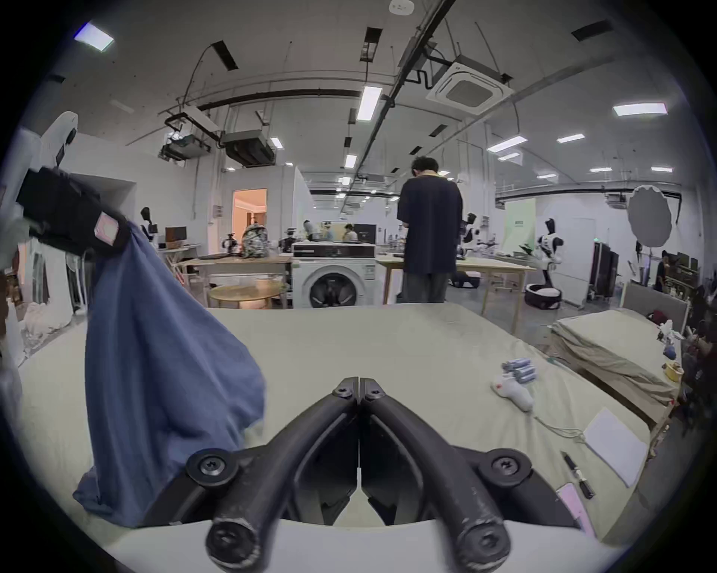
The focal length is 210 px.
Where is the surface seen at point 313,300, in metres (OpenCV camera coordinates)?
(-0.324, 0.102, 1.522)

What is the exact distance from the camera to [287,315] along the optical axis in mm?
901

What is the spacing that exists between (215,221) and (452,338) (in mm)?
6713

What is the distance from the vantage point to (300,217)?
687.3cm

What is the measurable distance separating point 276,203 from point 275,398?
20.919 ft

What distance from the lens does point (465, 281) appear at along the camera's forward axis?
13.162 feet

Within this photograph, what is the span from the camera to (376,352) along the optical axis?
0.622m

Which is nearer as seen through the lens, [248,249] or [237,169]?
[248,249]

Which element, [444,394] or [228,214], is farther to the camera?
[228,214]

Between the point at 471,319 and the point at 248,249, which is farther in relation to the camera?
the point at 248,249

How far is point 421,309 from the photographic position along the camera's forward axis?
100.3 cm

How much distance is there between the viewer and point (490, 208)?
18.665 feet

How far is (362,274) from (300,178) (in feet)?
20.830

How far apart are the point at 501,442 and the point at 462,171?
7.557 metres

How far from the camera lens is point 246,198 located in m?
5.811

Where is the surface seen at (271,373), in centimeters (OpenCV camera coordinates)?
(-22.5, 22.5, 49.1)

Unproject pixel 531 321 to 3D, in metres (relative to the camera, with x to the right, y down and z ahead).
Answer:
(2.377, 0.482, 2.246)

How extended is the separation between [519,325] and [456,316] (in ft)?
6.653

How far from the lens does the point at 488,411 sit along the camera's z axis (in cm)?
35.3

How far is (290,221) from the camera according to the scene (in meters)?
5.919

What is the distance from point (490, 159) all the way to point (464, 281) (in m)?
4.863

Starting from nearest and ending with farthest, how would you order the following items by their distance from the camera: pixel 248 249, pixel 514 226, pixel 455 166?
pixel 248 249, pixel 514 226, pixel 455 166

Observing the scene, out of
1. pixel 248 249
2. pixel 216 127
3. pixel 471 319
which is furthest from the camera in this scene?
pixel 216 127
